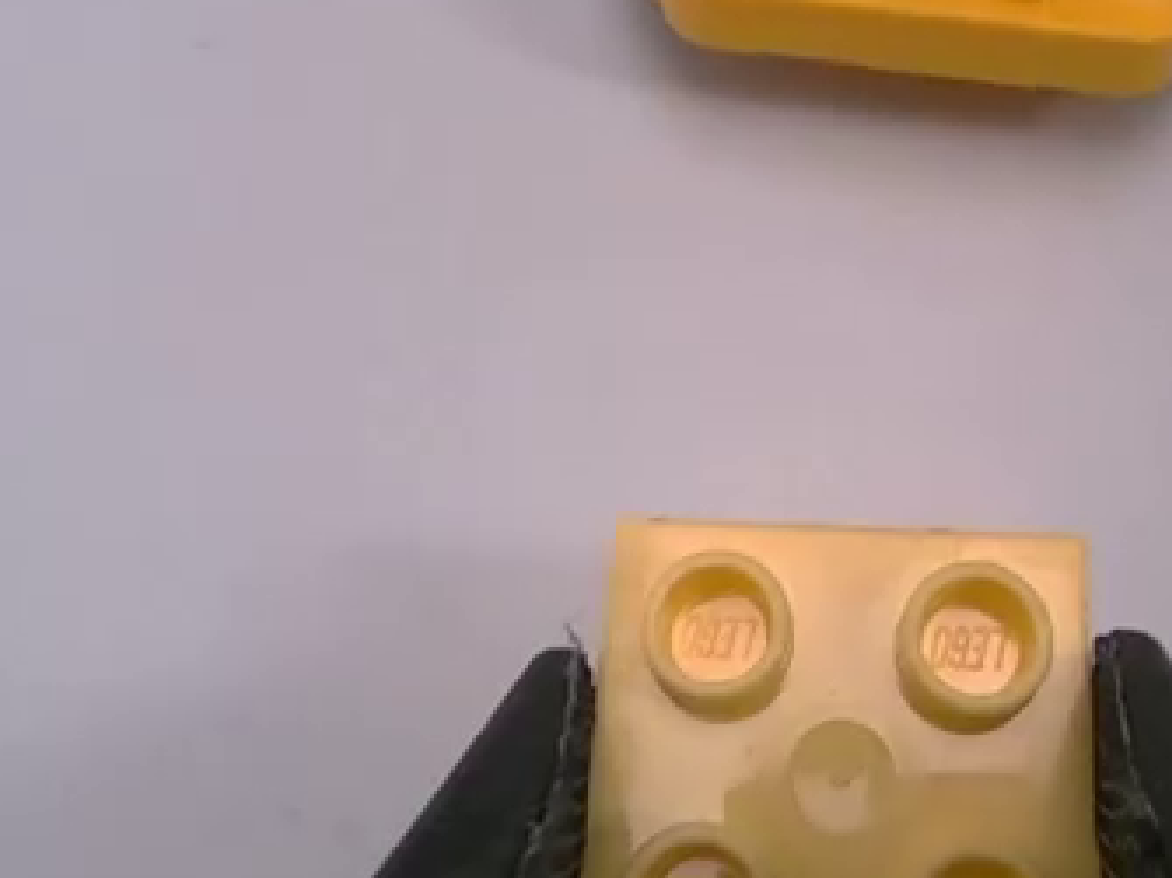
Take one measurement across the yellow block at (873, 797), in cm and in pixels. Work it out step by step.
Actual size ~ 3.1 cm
Endpoints: (592, 797), (1089, 797)
Apparent size = 1089 - 592 = 497 px
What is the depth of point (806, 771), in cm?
8.5
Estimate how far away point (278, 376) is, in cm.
12.6
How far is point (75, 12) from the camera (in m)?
0.144
